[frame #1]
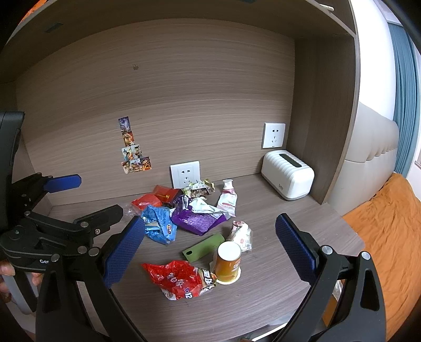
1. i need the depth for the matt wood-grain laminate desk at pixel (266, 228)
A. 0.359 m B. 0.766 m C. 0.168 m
A.
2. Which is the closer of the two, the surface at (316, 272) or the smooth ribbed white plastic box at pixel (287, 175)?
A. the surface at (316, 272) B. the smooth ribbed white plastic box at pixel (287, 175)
A.
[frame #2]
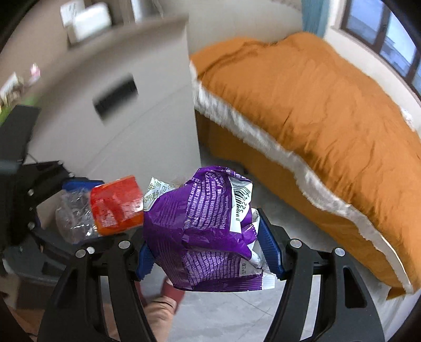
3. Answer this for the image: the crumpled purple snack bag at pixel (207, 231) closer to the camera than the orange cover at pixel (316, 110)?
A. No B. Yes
B.
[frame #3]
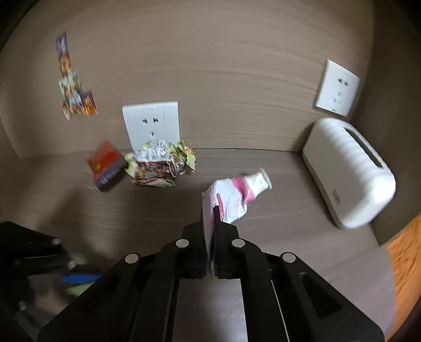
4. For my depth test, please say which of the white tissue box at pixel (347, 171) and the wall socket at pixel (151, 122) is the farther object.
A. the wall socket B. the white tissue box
A.
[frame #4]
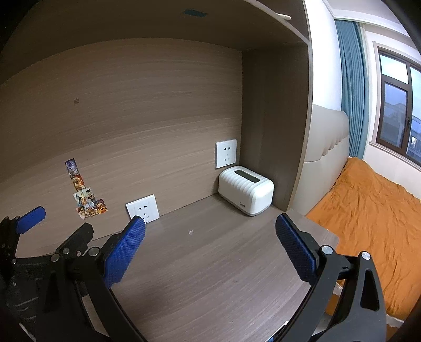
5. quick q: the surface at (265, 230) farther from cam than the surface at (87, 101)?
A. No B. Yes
B.
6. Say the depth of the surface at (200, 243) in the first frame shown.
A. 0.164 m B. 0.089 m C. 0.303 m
C.
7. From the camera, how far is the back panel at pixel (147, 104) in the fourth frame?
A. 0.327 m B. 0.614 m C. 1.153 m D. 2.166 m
A.
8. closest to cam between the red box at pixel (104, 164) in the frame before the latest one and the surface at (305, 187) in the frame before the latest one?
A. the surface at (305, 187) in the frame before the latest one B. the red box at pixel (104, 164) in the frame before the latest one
B.
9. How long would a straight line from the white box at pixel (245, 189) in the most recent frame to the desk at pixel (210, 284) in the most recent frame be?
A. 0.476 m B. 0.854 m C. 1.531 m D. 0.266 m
D.
